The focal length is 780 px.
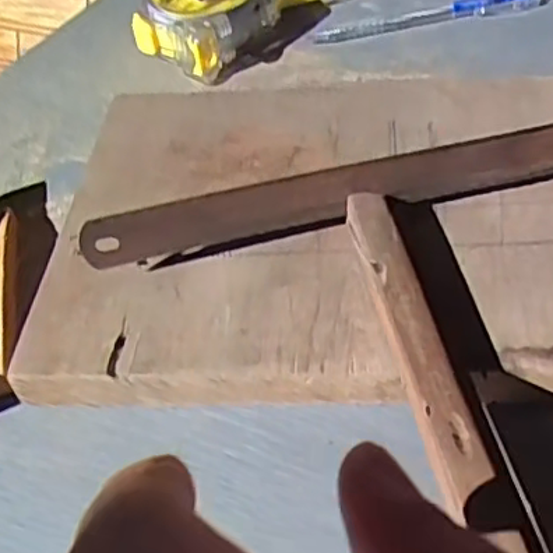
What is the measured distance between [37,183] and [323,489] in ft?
0.678

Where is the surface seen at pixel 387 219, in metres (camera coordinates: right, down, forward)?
(0.039, -0.020, 0.271)

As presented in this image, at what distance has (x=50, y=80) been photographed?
1.408 feet

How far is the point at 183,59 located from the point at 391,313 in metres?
0.222

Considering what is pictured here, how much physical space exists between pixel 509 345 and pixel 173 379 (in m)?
0.110

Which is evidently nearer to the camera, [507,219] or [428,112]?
[507,219]

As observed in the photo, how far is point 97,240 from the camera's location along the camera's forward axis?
0.273m

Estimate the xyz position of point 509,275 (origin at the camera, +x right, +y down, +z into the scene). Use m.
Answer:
(0.081, 0.000, 0.267)

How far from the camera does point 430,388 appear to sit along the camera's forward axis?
22.4 cm

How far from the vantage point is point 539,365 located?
243mm

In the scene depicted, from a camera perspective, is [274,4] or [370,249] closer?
[370,249]

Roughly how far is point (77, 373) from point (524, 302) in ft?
0.494

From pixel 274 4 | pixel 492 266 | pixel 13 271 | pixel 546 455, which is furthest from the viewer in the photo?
pixel 274 4

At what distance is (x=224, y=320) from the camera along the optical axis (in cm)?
27.1

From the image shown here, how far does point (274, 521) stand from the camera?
24.2cm

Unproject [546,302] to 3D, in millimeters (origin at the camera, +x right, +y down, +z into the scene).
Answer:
(91, 9, 256)

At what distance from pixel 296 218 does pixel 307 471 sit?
0.090 m

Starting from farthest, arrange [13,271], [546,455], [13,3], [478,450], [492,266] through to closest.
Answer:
[13,3] → [13,271] → [492,266] → [546,455] → [478,450]

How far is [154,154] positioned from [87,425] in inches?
4.75

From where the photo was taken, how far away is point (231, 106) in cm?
35.2

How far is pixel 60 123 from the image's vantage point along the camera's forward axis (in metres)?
0.398

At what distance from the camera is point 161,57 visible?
0.419m

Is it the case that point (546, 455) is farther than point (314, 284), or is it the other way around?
point (314, 284)
